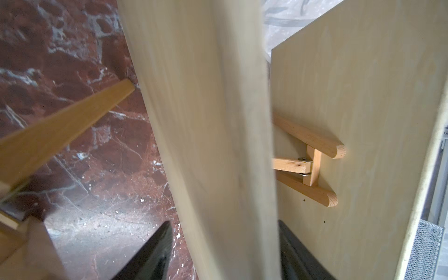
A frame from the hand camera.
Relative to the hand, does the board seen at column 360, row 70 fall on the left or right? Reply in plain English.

Aligning the TCP with the board seen at column 360, row 70 requires a shift to the right.

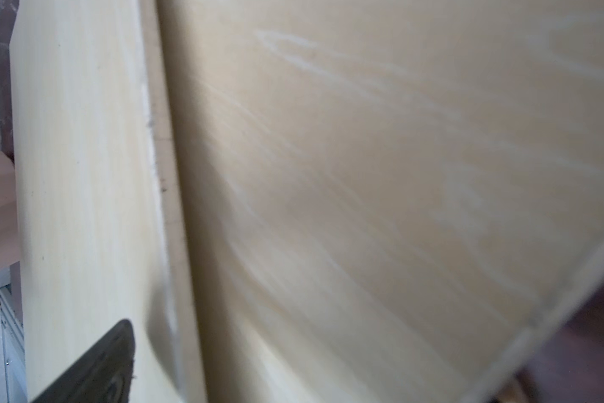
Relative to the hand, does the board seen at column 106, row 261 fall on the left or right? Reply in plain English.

Aligning the TCP with the board seen at column 106, row 261 requires a shift to the left.

